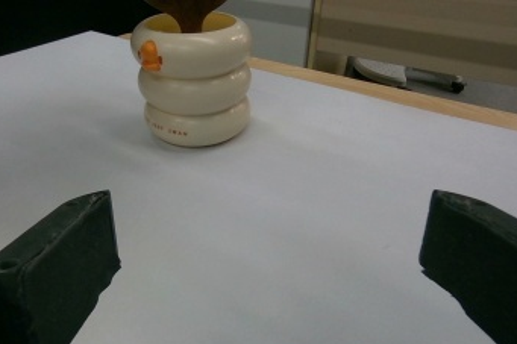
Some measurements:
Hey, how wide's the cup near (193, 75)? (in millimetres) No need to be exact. 96 millimetres
